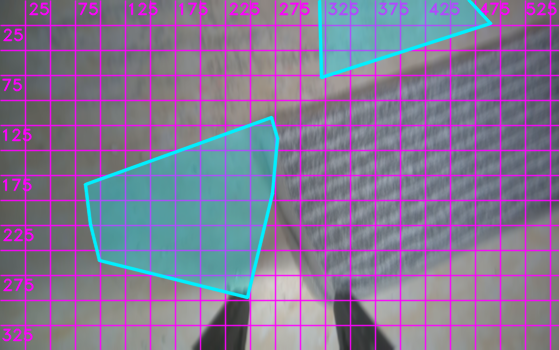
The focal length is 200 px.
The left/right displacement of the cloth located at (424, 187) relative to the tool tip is 0.099 m right.
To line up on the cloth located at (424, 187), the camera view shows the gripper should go up.
